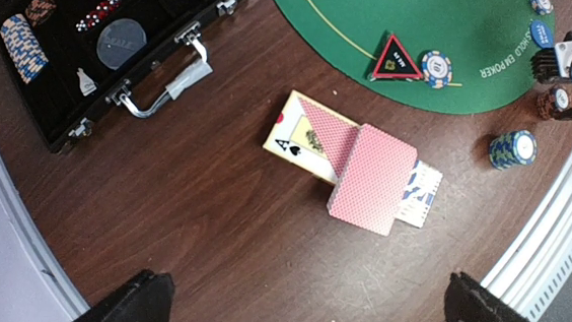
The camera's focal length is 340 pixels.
Q1. Looking at the image, is the black-and-red triangle marker situated on the gripper's left or right? Answer in JSON.
A1. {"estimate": "right"}

